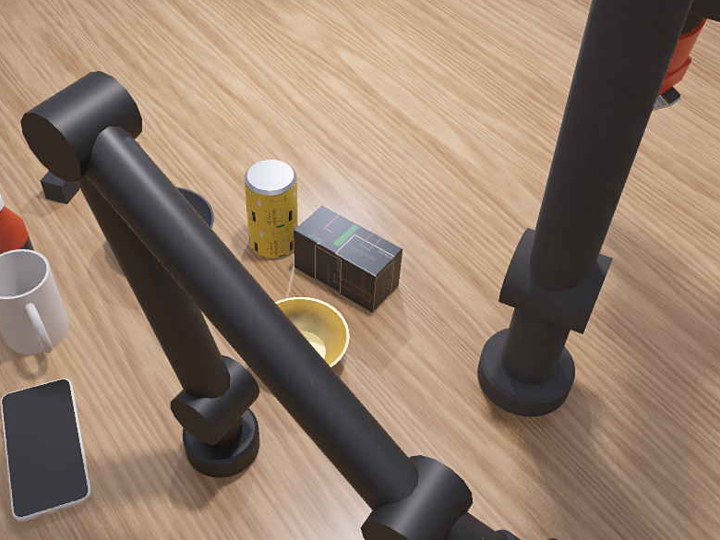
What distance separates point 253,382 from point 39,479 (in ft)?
0.83

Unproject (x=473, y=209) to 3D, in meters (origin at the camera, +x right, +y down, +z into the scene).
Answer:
(0.163, -0.088, 1.174)

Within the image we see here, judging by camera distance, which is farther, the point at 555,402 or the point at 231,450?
the point at 555,402

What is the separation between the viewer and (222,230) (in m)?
1.12

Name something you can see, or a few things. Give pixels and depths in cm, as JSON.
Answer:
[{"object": "cube", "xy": [58, 188], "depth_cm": 112.7}, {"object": "can", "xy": [271, 208], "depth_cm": 102.0}, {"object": "box", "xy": [347, 258], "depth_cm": 100.2}, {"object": "mug", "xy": [28, 306], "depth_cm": 90.8}]

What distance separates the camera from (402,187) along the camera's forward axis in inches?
47.19

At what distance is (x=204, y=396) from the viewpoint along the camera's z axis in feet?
2.61

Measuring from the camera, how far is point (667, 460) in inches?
35.90

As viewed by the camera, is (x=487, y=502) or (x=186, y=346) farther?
(x=487, y=502)

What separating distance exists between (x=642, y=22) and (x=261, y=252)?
2.120 feet

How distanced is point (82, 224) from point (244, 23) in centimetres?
55.3

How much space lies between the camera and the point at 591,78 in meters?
0.59

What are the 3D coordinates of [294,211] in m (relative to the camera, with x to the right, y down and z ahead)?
(-0.084, -0.075, 1.052)

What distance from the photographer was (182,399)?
31.46 inches

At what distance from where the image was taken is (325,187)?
1.19 m

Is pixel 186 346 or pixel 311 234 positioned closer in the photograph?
pixel 186 346

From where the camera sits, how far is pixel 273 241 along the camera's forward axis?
106.4 centimetres

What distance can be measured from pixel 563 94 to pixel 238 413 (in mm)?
845
